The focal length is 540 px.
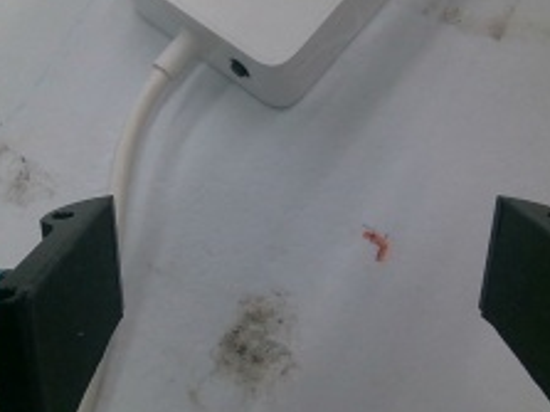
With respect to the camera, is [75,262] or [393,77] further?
[393,77]

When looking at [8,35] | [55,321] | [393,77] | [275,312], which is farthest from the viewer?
[8,35]

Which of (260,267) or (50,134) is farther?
(50,134)

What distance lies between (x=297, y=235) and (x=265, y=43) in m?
0.064

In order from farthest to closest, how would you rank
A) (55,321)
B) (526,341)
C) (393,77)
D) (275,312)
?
1. (393,77)
2. (275,312)
3. (526,341)
4. (55,321)

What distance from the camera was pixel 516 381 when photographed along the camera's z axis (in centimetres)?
15.7

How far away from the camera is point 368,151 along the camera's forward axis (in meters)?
0.187

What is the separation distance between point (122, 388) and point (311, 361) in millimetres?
61

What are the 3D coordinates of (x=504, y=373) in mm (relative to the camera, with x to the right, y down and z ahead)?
(68, 50, 158)

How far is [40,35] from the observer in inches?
8.75

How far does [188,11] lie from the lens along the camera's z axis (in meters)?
0.181

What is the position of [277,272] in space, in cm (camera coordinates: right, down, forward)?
(0.1, 2.2, 17.6)

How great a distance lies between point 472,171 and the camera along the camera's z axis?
181 mm

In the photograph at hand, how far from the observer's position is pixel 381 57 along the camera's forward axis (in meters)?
0.200

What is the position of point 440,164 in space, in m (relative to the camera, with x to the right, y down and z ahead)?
(0.056, -0.014, 0.183)

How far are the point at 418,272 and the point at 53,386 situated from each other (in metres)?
0.123

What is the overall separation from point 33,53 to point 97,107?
0.042 m

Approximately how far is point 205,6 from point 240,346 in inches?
4.47

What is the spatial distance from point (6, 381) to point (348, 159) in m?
0.138

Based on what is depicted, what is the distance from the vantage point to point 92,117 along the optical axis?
20.6 centimetres

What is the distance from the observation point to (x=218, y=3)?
0.181 meters

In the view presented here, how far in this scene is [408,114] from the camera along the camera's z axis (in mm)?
191

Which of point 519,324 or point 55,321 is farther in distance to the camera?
point 519,324
